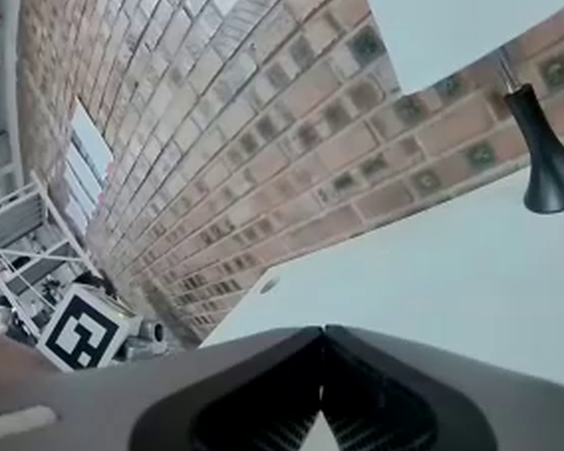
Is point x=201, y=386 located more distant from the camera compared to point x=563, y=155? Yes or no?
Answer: No
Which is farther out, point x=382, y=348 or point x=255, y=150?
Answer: Point x=255, y=150
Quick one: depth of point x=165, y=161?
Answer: Roughly 86.0 cm
